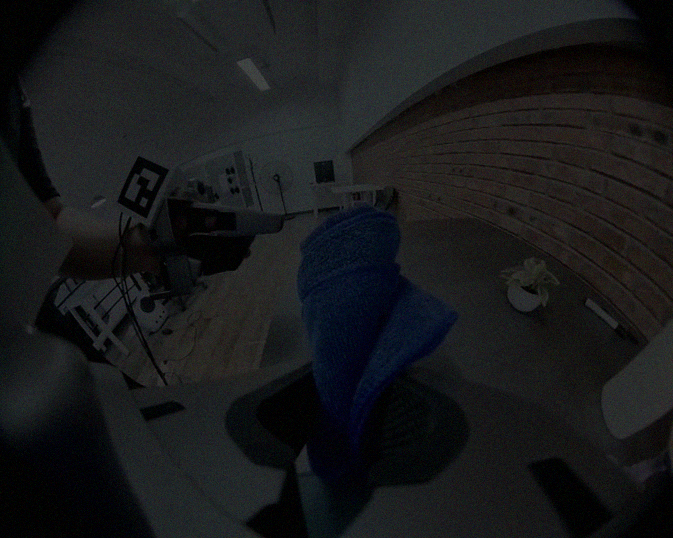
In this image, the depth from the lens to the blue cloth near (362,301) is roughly 7.9 cm.
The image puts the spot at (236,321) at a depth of 133.3 cm.
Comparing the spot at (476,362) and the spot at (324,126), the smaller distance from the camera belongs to the spot at (476,362).
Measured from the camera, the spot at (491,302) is 22.6 cm away.
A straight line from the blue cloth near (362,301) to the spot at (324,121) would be 448.9 cm long.
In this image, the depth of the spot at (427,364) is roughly 16.9 cm.
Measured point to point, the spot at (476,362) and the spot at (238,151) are 508.2 cm apart.
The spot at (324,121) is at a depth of 312.7 cm.
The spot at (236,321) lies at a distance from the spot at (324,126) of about 411.2 cm.
